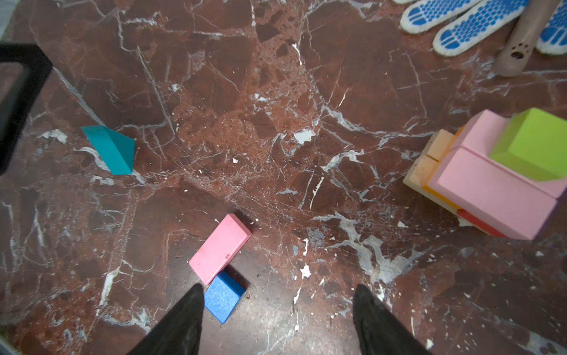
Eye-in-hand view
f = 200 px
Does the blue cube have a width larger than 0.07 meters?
Nope.
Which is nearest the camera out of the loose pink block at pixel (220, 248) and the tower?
tower
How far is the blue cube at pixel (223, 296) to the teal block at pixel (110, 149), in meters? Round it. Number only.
0.20
